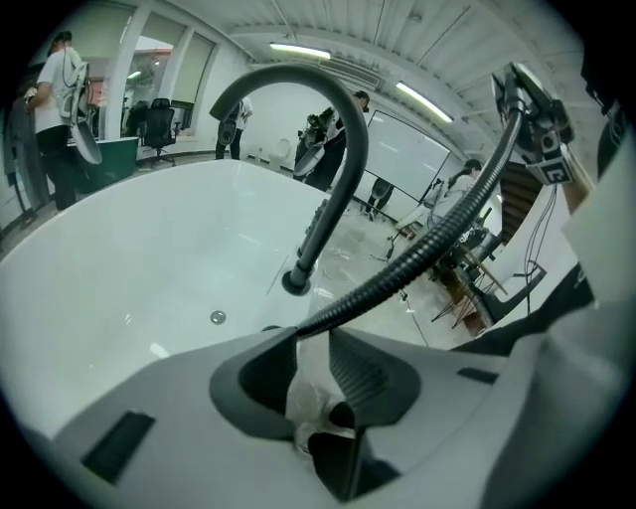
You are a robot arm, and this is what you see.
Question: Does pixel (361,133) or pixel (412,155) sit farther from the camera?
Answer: pixel (412,155)

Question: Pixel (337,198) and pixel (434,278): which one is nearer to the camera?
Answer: pixel (337,198)

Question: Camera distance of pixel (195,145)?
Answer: 7.3 feet

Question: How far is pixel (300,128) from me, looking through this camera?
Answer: 9.2 feet

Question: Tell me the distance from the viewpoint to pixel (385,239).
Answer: 7.7 feet

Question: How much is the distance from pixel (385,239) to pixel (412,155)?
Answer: 4.4 feet

